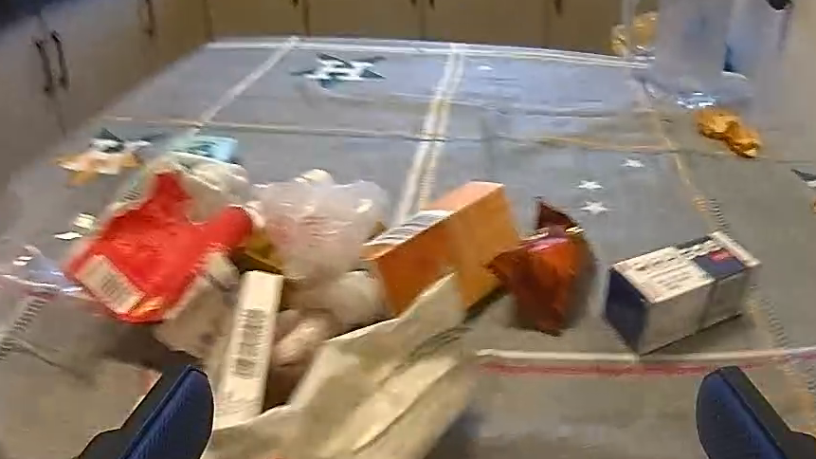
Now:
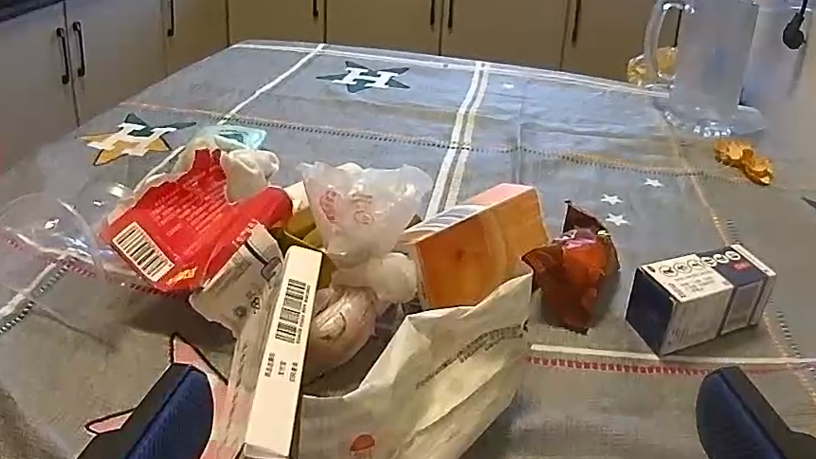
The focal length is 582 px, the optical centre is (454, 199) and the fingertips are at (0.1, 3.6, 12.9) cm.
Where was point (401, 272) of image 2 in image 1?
[359, 291]
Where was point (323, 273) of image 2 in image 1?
[284, 296]
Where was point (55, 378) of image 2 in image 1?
[34, 417]
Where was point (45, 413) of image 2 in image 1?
[26, 454]
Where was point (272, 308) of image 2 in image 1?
[229, 341]
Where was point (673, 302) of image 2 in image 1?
[646, 303]
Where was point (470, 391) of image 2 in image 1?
[406, 406]
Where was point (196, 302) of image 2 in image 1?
[162, 334]
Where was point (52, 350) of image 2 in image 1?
[31, 387]
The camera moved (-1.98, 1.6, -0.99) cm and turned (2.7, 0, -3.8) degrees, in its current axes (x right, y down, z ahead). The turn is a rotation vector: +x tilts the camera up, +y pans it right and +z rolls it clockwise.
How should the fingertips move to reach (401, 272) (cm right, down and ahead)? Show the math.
Same point in image 1: (359, 291)
Lens distortion: small
Corrected for the turn = (359, 291) rotated by (-2.7, 0, 3.8) degrees = (351, 313)
Shift in x = 351 - 401 = -50 px
Pixels from centre = 351 - 454 = -103 px
Depth = (focal length * move right - pixels from centre * move ahead) / shift = (582 * (-1.98) - (-103) * (-0.99)) / (-50) = (-1152.36 - 101.97) / (-50) = -1254.33 / (-50) = 25.1 cm
Right of the camera = (x - centre x) * depth / focal length = (401 - 454) * 25.1 / 582 = -2.3 cm
Down from the camera = (y - centre y) * depth / focal length = (272 - 199) * 25.1 / 582 = 3.1 cm
Offset = (right, down, depth) - fingertips = (-2.3, 3.1, 25.1) - (0.1, 3.6, 12.9) = (-2.4, -0.5, 12.2) cm
If I closed now, would that point be between the fingertips? no
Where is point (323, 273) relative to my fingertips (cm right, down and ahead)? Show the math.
Same point in image 1: (284, 296)
Lens distortion: too large to triangulate
Estimated depth: about 24.7 cm
Right of the camera: about -5.7 cm
Down from the camera: about 3.2 cm
Offset = (right, down, depth) - fingertips = (-5.7, 3.2, 24.7) - (0.1, 3.6, 12.9) = (-5.8, -0.4, 11.8) cm
If I closed now, would that point be between the fingertips? no
